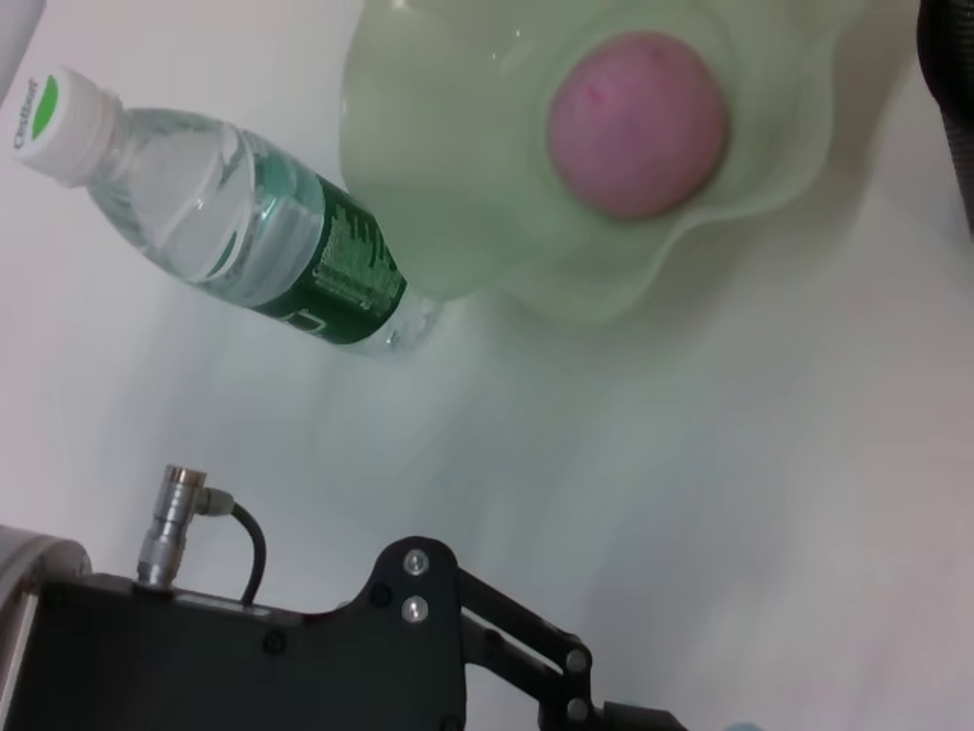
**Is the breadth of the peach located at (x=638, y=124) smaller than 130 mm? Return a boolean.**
True

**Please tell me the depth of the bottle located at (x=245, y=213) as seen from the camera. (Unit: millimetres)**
Approximately 317 mm.

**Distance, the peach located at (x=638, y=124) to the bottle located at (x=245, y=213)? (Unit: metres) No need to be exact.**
0.14 m or so.

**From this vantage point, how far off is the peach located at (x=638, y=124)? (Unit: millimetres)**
321 mm from the camera.

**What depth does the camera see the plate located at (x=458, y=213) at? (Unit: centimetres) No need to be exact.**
Close to 37 cm.

